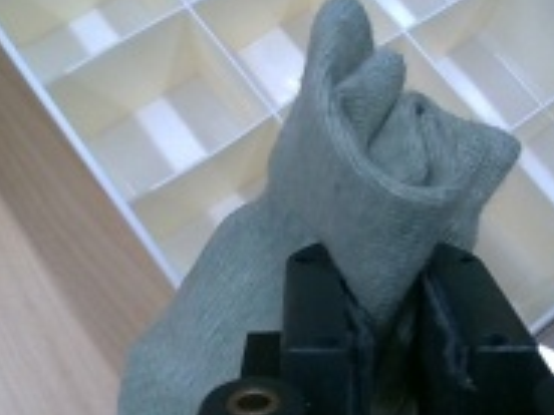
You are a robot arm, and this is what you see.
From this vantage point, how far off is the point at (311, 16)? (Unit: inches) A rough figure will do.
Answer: Estimated at 12 in.
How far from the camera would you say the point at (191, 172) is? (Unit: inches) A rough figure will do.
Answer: Depth: 10 in.
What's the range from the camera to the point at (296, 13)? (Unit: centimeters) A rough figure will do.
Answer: Roughly 31 cm.
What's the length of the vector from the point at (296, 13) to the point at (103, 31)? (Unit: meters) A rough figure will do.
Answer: I'd say 0.09 m.
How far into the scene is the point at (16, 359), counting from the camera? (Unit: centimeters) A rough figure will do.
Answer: Approximately 26 cm.
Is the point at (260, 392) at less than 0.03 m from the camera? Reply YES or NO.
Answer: NO
